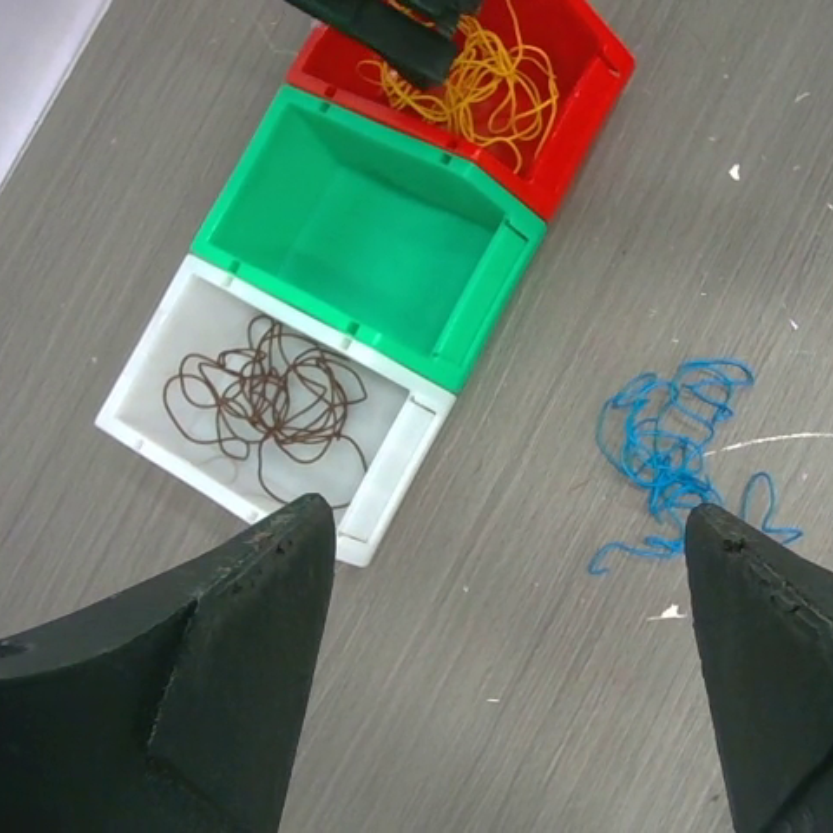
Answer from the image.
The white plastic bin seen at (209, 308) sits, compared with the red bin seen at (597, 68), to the left in the photo.
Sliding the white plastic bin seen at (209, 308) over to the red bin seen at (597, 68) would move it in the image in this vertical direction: up.
